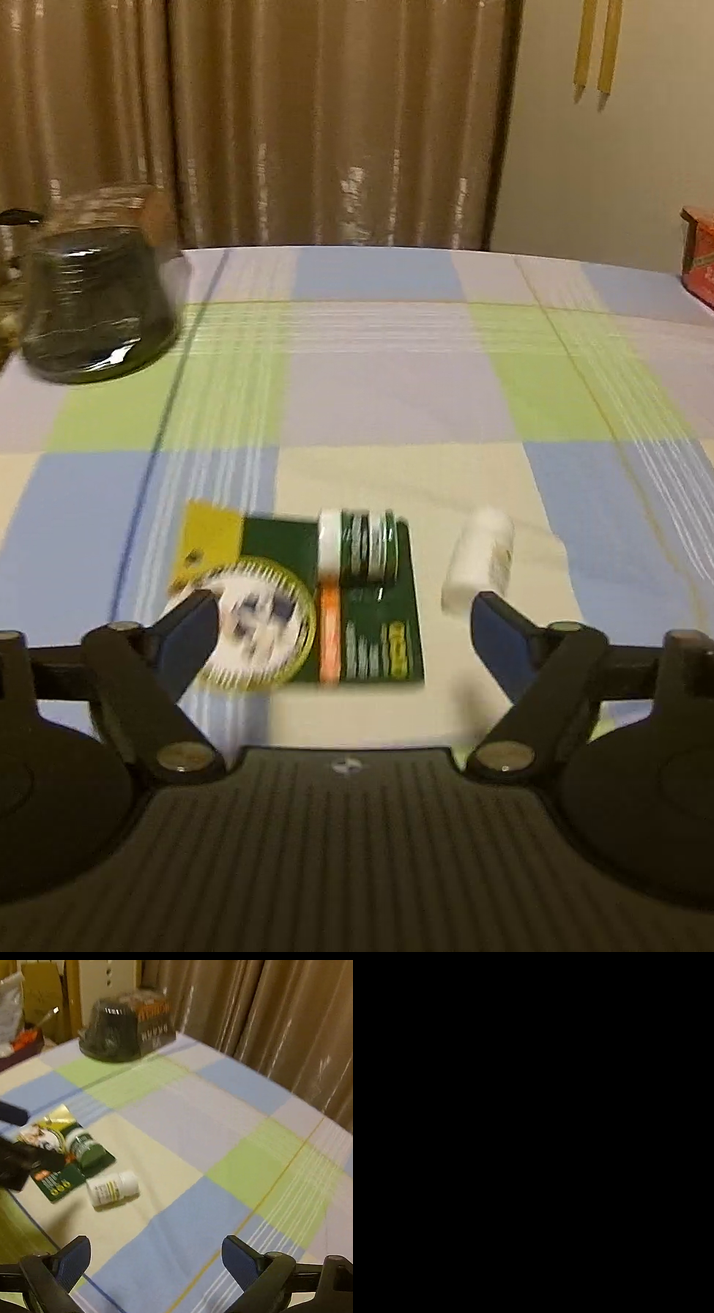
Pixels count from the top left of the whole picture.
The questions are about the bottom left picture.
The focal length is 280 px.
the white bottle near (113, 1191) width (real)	2.6cm
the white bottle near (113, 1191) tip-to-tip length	4.8cm
